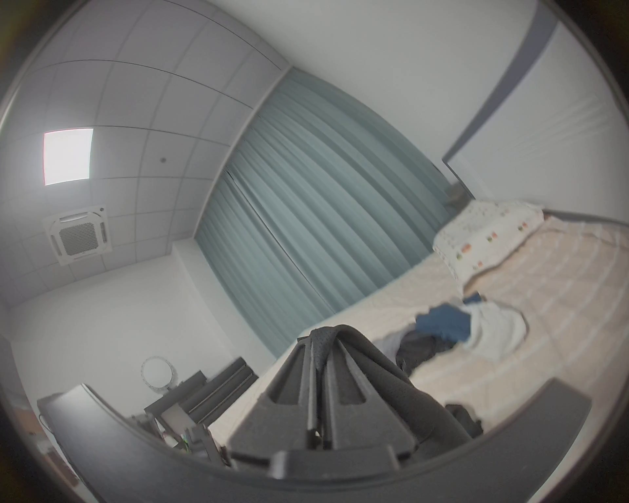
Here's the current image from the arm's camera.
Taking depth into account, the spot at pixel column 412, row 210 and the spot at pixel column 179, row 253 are 11.7 ft apart.
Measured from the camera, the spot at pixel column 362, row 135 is 4.4 ft away.
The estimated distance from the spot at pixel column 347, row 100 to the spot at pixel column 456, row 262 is 5.6 ft.
